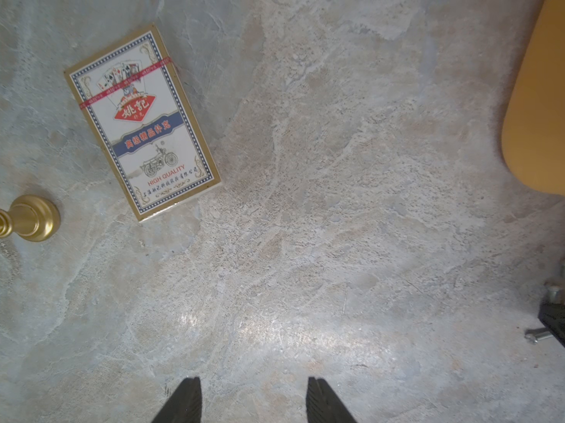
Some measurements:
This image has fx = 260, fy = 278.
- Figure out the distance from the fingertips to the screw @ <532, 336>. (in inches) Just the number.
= 9.4
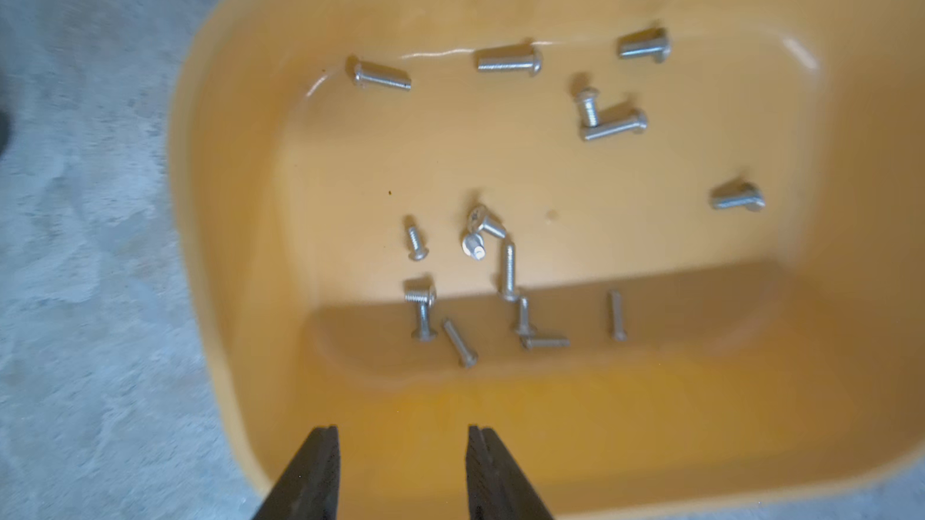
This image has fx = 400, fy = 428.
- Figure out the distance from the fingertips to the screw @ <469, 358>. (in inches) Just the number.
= 3.4
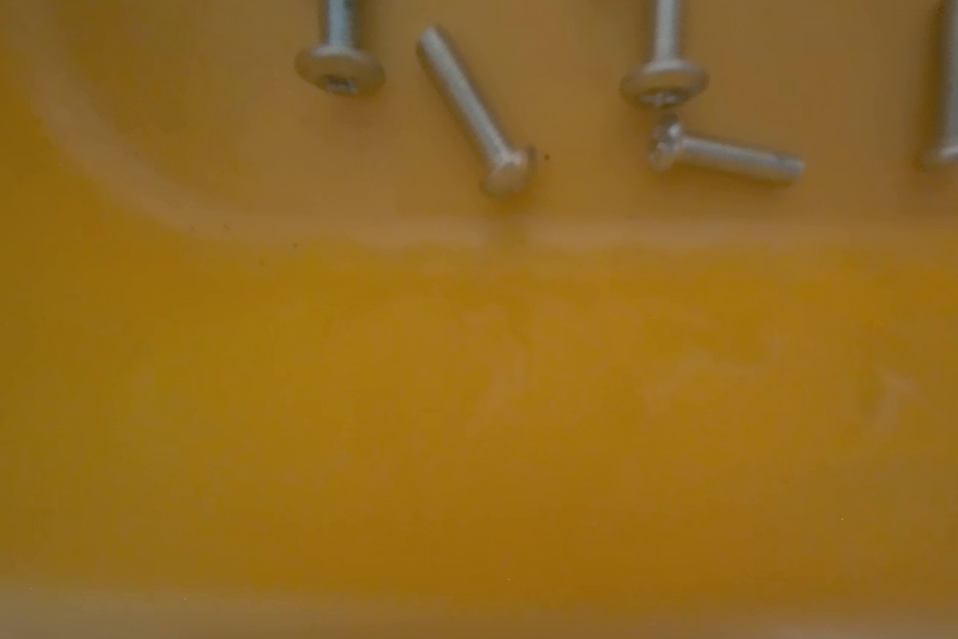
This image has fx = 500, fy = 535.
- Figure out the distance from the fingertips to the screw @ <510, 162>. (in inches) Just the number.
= 3.0
